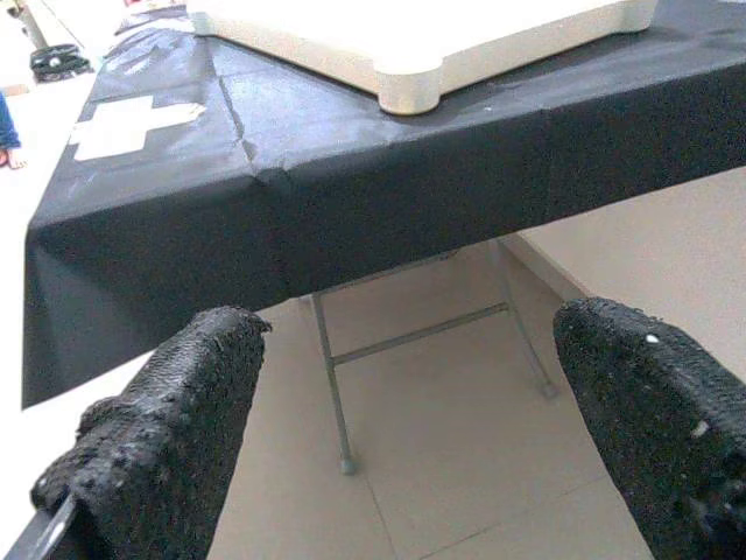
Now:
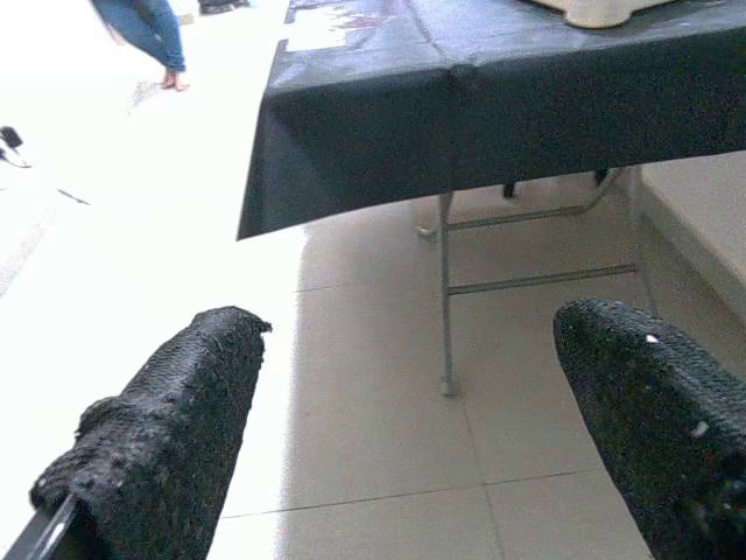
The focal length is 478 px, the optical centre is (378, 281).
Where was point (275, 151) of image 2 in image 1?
[58, 290]
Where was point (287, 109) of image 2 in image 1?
[63, 241]
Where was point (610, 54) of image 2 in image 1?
[424, 145]
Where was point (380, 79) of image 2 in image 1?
[178, 195]
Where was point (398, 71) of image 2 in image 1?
[198, 184]
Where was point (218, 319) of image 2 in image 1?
on the gripper
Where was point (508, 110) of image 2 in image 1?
[332, 210]
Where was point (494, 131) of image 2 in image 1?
[321, 233]
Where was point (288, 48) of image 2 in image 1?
[77, 156]
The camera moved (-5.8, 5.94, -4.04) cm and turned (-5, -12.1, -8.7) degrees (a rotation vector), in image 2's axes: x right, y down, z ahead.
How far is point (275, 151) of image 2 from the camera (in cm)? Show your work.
Match in image 1: (58, 290)
Lens distortion: small
Corrected for the turn = (58, 290) rotated by (5, 12.1, 8.7) degrees = (191, 213)
Parallax in x = 191 - 275 = -84 px
Pixels from centre = 191 - 378 = -187 px
Depth = (focal length * move right - pixels from centre * move ahead) / parallax = (478 * (-5.8) - (-187) * (-4.04)) / (-84) = (-2772.4 - 755.48) / (-84) = -3527.88 / (-84) = 42.0 cm
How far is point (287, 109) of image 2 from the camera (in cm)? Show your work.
Match in image 1: (63, 241)
Lens distortion: small
Corrected for the turn = (63, 241) rotated by (5, 12.1, 8.7) degrees = (200, 169)
Parallax in x = 200 - 287 = -87 px
Pixels from centre = 200 - 378 = -178 px
Depth = (focal length * move right - pixels from centre * move ahead) / parallax = (478 * (-5.8) - (-178) * (-4.04)) / (-87) = (-2772.4 - 719.12) / (-87) = -3491.52 / (-87) = 40.1 cm
